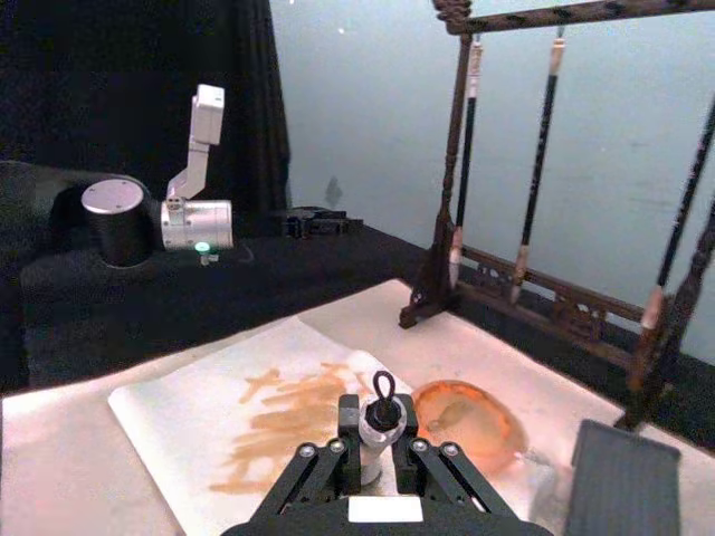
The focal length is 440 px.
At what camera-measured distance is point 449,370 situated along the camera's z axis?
1.590ft

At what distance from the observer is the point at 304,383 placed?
45.5cm

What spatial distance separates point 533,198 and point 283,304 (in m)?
0.36

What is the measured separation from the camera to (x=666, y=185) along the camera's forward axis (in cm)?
48.4

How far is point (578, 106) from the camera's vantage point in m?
0.54

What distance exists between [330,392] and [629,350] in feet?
1.18

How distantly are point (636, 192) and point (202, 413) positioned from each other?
534 millimetres

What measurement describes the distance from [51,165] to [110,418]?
0.67 metres

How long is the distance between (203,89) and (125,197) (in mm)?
147

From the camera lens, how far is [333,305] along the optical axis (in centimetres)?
61.6

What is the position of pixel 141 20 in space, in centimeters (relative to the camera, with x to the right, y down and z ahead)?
(-43.5, -50.6, 88.6)

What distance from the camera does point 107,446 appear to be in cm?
38.7

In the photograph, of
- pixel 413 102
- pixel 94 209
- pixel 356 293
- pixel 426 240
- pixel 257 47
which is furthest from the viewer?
pixel 257 47

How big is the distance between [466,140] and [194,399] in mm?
388

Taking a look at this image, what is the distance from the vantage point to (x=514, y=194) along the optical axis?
0.64m

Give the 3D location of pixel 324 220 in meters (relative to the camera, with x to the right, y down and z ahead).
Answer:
(-0.035, -0.056, 0.508)

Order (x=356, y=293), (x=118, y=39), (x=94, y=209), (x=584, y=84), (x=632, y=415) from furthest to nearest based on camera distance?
(x=118, y=39) > (x=356, y=293) > (x=584, y=84) > (x=94, y=209) > (x=632, y=415)

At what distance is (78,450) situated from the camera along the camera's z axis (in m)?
0.38

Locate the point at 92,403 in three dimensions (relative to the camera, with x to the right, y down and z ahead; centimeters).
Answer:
(-26.3, 13.5, 43.6)

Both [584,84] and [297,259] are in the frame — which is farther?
[297,259]

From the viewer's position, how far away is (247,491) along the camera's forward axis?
0.34 m

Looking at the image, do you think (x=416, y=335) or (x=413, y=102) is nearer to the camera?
(x=416, y=335)

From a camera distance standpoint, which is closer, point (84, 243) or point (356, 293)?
point (356, 293)
